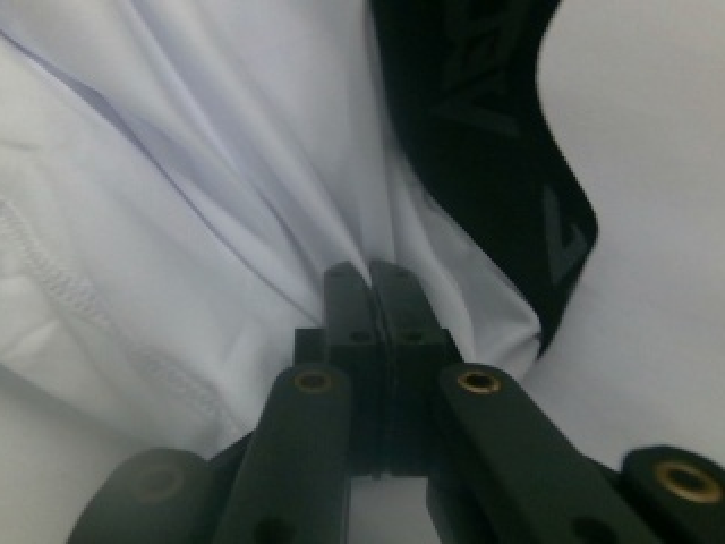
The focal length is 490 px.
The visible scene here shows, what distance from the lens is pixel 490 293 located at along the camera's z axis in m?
0.121

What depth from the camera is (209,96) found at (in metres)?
0.142

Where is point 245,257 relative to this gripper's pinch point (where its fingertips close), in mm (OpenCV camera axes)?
(-31, -10, 20)

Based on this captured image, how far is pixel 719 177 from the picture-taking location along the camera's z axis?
16.5cm

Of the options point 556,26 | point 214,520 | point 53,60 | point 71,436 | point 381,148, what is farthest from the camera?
point 556,26

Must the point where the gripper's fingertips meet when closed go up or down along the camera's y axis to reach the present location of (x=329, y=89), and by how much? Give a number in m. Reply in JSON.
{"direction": "up", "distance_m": 0.053}

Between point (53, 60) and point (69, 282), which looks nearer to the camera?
point (69, 282)

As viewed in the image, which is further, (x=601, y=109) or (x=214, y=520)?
(x=601, y=109)

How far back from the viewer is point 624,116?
0.177 metres

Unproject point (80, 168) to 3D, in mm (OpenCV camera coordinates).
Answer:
(-94, -34, 156)

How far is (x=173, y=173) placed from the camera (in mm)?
153

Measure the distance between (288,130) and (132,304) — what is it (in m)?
0.066

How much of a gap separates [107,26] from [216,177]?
74mm

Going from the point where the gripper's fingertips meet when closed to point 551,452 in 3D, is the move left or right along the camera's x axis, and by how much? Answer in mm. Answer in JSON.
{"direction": "right", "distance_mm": 23}

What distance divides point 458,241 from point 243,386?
0.206ft

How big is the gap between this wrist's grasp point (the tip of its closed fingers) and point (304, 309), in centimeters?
1.8

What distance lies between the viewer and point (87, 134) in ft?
0.523

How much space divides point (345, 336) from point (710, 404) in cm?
10.1

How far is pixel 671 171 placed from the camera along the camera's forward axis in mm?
165

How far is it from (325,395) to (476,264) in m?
0.064

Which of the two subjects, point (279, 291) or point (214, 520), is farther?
point (279, 291)

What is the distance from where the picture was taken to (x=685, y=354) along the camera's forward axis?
0.133 meters

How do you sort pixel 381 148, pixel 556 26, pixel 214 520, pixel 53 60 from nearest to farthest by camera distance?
pixel 214 520, pixel 381 148, pixel 53 60, pixel 556 26

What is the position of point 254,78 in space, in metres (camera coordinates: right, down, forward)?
(-0.031, -0.055, 0.138)

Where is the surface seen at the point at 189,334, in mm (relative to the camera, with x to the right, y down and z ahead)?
(-48, 17, 132)

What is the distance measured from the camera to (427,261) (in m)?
0.117

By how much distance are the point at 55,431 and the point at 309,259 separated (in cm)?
9.5
